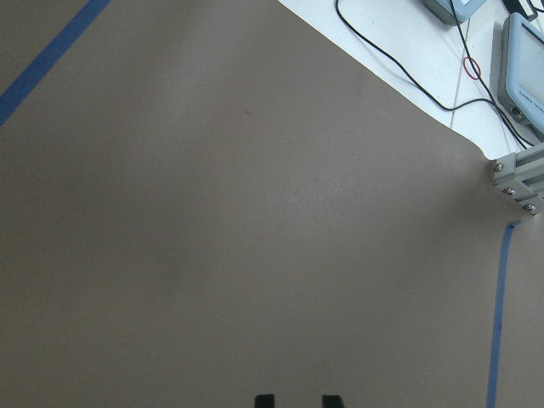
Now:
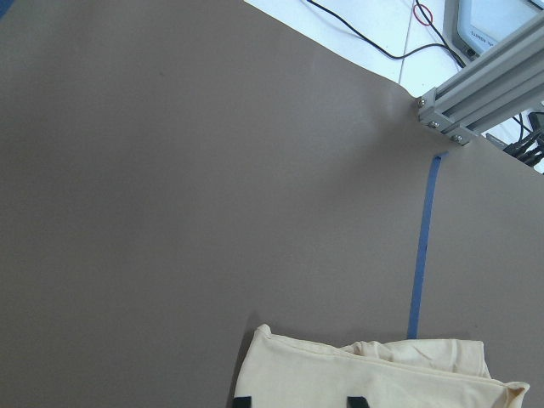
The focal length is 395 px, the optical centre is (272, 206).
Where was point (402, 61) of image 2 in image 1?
[452, 113]
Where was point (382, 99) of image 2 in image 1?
[459, 158]
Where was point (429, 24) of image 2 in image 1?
[478, 78]
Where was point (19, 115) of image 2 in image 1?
[93, 145]
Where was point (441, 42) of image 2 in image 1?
[488, 98]
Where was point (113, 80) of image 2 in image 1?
[196, 113]
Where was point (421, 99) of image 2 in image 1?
[497, 163]
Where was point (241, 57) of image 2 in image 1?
[326, 100]
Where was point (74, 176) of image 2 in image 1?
[149, 223]
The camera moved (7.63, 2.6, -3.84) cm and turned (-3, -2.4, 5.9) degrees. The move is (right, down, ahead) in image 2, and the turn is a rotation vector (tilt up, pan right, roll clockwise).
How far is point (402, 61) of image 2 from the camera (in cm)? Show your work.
Match in image 1: (452, 113)
Lens distortion: small
Corrected for the turn = (452, 113) rotated by (3, 2.4, -5.9) degrees = (463, 69)
Shift in x = 463 - 402 = 61 px
Pixels from centre = 463 - 272 = 191 px
Depth = (focal length * move right - pixels from centre * move ahead) / shift = (395 * 7.63 - 191 * (-3.84)) / 61 = (3013.85 - (-733.44)) / 61 = 3747.29 / 61 = 61.4 cm
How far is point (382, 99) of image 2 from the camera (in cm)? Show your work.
Match in image 1: (459, 158)
Lens distortion: small
Corrected for the turn = (459, 158) rotated by (3, 2.4, -5.9) degrees = (474, 115)
Shift in x = 474 - 382 = 92 px
Pixels from centre = 474 - 272 = 202 px
Depth = (focal length * move right - pixels from centre * move ahead) / shift = (395 * 7.63 - 202 * (-3.84)) / 92 = (3013.85 - (-775.68)) / 92 = 3789.53 / 92 = 41.2 cm
